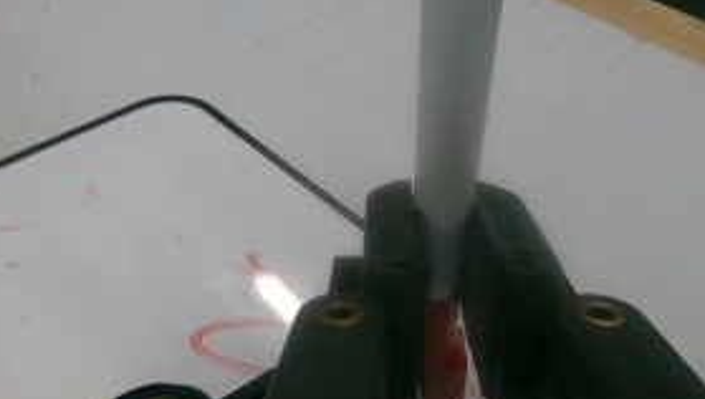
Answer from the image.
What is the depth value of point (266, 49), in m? 0.248 metres
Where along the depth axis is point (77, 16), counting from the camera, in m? 0.257 metres
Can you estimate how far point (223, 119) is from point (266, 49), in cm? 5.6 centimetres
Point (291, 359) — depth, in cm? 6.4 centimetres
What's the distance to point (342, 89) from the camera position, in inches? 9.1 inches
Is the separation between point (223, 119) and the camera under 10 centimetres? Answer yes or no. no
